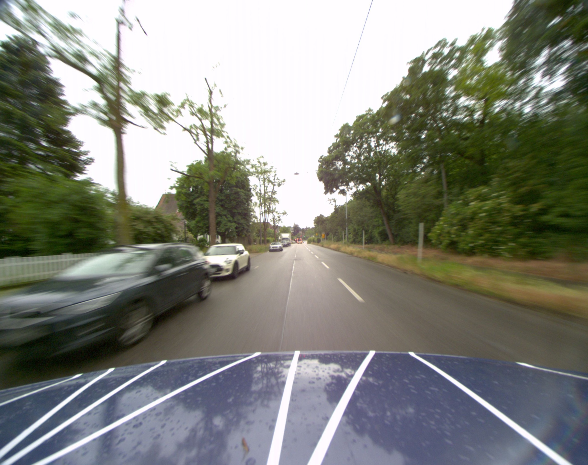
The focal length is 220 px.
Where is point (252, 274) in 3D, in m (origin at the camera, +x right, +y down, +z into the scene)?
(-2.03, 2.05, 10.84)

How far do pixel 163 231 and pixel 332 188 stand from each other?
72.4 feet

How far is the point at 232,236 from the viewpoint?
31.3m

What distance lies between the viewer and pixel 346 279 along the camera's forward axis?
8.69m

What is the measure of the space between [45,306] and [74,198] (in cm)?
774

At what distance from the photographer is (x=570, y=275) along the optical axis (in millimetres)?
7413

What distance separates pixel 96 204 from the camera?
390 inches

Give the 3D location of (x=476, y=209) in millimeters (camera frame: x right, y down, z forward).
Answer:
(10267, -1285, 12398)

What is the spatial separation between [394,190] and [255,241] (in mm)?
29608

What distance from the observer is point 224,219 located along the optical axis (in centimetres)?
3002

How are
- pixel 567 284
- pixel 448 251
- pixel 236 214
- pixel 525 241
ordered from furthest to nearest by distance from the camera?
pixel 236 214
pixel 448 251
pixel 525 241
pixel 567 284

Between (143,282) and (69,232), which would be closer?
(143,282)

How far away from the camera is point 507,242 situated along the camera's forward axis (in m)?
11.6

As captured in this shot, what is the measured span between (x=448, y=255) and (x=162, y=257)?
58.4ft

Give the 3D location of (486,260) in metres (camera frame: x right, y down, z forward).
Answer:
(9.50, 1.41, 10.77)

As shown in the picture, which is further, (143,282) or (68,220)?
(68,220)

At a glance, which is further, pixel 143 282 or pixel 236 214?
pixel 236 214

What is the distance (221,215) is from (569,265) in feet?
100

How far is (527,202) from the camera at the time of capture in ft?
39.8

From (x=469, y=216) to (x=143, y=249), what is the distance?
19.8m

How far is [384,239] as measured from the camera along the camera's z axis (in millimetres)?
32603

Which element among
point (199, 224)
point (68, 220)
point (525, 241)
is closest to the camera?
point (68, 220)

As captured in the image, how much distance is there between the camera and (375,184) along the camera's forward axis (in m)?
25.7
